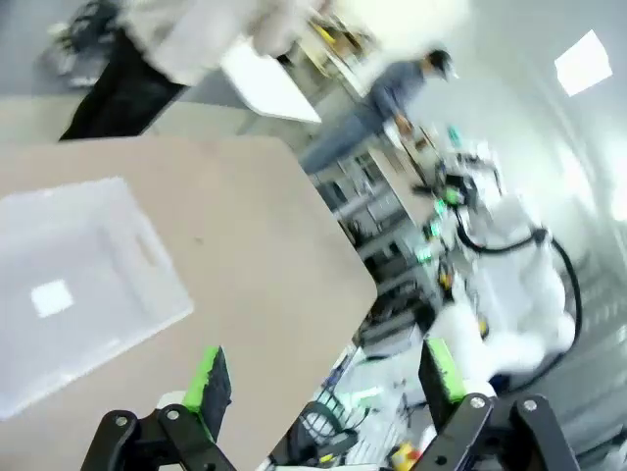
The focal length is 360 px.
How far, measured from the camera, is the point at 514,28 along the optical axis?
9.038 ft

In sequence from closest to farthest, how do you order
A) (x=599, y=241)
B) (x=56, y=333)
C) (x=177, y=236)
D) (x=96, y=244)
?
(x=56, y=333), (x=96, y=244), (x=177, y=236), (x=599, y=241)

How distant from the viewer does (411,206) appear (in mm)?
2091

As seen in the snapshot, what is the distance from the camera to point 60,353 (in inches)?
12.52

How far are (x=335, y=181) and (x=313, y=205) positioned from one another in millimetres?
2393

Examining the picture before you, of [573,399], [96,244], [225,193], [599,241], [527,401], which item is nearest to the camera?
[527,401]

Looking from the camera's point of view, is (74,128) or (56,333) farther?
(74,128)

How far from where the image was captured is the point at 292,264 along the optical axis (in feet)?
2.573

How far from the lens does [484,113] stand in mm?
3208

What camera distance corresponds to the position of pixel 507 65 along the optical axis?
292.4 cm

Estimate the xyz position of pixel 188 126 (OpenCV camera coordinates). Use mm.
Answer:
(-844, -775, 2223)

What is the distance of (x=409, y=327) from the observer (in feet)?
7.288

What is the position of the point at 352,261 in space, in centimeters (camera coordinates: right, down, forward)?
(11.2, 6.0, 102.2)

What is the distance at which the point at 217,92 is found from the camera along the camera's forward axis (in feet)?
8.755

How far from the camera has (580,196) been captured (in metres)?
3.011

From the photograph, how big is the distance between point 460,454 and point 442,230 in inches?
103.71

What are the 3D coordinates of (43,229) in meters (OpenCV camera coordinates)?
(-0.351, -0.015, 0.369)

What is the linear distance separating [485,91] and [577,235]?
1855 millimetres

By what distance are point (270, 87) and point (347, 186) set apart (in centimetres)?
223.5

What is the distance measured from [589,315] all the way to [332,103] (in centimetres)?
353.2

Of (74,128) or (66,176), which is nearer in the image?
(66,176)

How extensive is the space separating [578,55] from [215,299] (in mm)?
3950

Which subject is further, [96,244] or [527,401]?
[96,244]
